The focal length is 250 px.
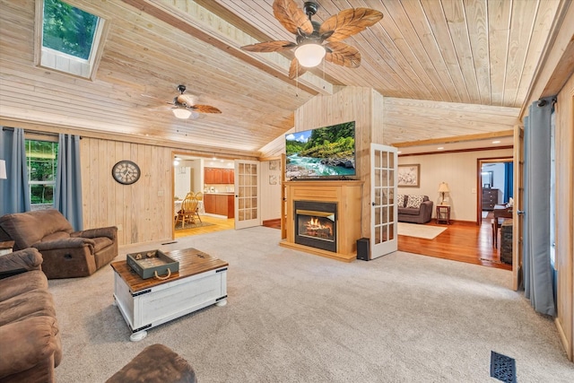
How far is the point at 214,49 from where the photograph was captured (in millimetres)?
3326

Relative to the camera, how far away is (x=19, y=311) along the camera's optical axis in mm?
1538

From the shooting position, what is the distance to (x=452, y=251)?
4363 millimetres

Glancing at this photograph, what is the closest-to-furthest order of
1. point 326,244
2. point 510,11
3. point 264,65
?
point 510,11, point 264,65, point 326,244

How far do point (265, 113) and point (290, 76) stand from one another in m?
2.53

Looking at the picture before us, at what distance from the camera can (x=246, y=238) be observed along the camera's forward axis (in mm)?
5641

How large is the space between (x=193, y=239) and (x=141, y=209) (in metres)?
1.22

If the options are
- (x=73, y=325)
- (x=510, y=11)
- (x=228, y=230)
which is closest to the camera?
(x=510, y=11)

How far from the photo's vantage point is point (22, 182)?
3736 mm

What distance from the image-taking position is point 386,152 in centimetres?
432

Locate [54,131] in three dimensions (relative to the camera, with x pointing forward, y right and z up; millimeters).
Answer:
(3967, -3728, 962)

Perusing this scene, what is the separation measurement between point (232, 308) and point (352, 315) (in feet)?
3.73

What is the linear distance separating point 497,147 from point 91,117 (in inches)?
360

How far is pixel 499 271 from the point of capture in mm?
3369

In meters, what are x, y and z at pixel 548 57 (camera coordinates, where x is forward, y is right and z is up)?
(1.75, 1.84, 0.94)

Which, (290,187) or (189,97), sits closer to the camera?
(189,97)

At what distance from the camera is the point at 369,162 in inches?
166

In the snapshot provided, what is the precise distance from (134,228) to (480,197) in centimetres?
866

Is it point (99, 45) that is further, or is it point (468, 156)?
point (468, 156)

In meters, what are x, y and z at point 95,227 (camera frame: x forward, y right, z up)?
(4.47, -3.46, -0.65)

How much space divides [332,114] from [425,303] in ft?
11.1

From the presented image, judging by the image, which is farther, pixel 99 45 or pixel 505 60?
pixel 99 45

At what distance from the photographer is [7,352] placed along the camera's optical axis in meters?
1.04
